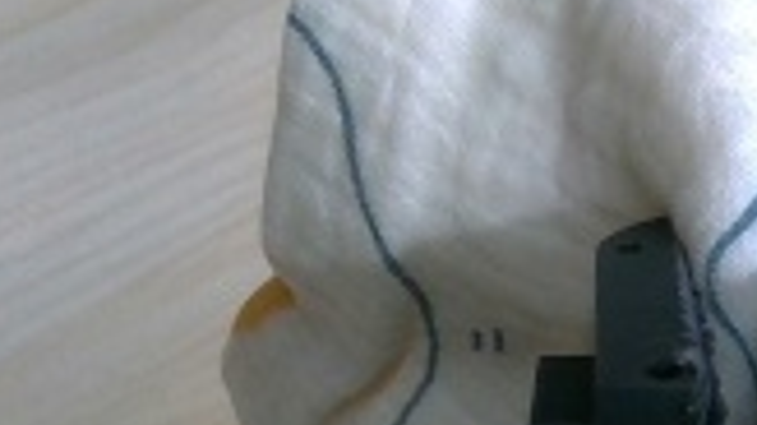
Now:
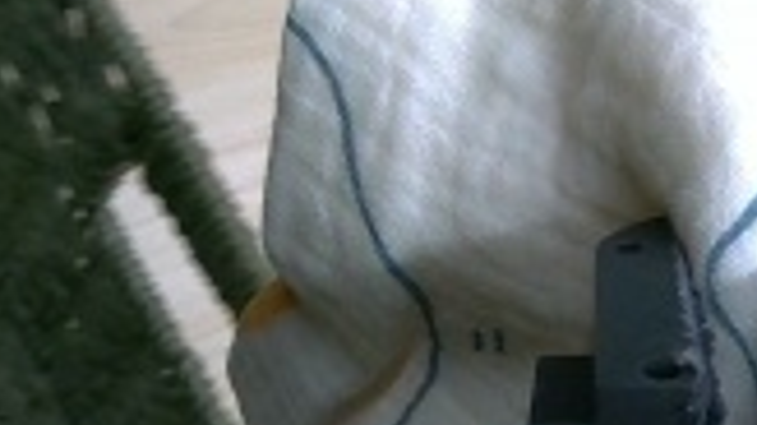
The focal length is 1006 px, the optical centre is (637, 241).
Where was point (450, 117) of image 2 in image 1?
moved
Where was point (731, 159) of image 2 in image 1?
moved
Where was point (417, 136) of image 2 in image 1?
moved
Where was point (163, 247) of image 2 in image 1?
out of view
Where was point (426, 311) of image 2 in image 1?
moved
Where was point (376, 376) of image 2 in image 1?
moved
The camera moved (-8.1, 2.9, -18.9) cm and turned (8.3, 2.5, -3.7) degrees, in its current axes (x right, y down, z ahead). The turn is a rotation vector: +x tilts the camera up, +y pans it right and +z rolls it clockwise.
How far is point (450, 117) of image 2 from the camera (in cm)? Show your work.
Match in image 1: it moved, so can't triangulate
Estimated depth: about 11.6 cm
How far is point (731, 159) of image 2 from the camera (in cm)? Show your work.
Match in image 1: it moved, so can't triangulate
Estimated depth: about 9.8 cm
